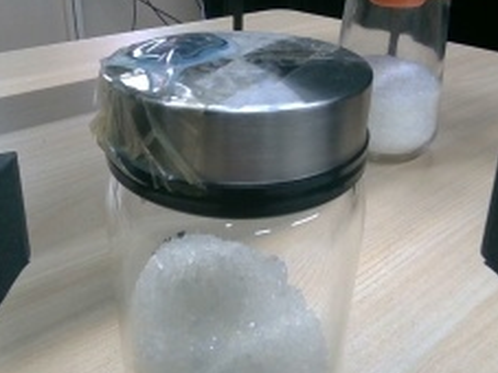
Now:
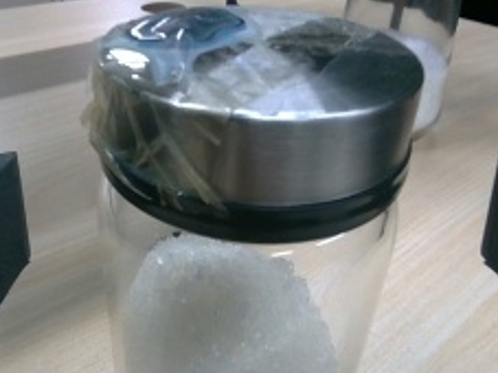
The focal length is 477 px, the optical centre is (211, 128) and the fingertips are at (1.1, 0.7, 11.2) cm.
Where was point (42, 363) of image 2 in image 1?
[58, 364]
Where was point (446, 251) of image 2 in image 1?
[441, 259]
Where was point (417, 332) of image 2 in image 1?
[412, 333]
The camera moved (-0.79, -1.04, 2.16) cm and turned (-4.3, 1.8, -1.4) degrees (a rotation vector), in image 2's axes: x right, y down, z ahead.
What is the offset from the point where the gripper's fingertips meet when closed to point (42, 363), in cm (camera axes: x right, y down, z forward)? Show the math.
Same point in image 1: (58, 364)
Lens distortion: small
With the camera's turn undone = (58, 364) rotated by (4.3, -1.8, 1.4) degrees = (41, 319)
Disparity in y = 319 − 363 = -44 px
Pixels from centre = 319 − 128 = 191 px
Depth = (focal length × move down − pixels from centre × move ahead) ÷ disparity = (477 × (-1.04) − 191 × 2.16) ÷ (-44) = (-496.08 − 412.56) ÷ (-44) = -908.64 ÷ (-44) = 20.7 cm
Right of the camera = (x − centre x) × depth ÷ focal length = (42 − 211) × 20.7 ÷ 477 = -7.3 cm
Down from the camera = (y − centre y) × depth ÷ focal length = (363 − 128) × 20.7 ÷ 477 = 10.2 cm
Offset = (right, down, depth) − fingertips = (-7.3, 10.2, 20.7) − (1.1, 0.7, 11.2) = (-8.4, 9.5, 9.5) cm
Between the fingers? no
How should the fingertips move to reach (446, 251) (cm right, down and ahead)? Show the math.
Same point in image 1: (441, 259)
Lens distortion: small
With the camera's turn undone = (441, 259) rotated by (4.3, -1.8, 1.4) degrees = (416, 225)
Disparity in x = 416 − 446 = -30 px
Pixels from centre = 416 − 211 = 205 px
Depth = (focal length × move right − pixels from centre × move ahead) ÷ disparity = (477 × (-0.79) − 205 × 2.16) ÷ (-30) = (-376.83 − 442.8) ÷ (-30) = -819.63 ÷ (-30) = 27.3 cm
Right of the camera = (x − centre x) × depth ÷ focal length = (446 − 211) × 27.3 ÷ 477 = 13.4 cm
Down from the camera = (y − centre y) × depth ÷ focal length = (251 − 128) × 27.3 ÷ 477 = 7.0 cm
Offset = (right, down, depth) − fingertips = (13.4, 7.0, 27.3) − (1.1, 0.7, 11.2) = (12.3, 6.3, 16.1) cm
Between the fingers? no
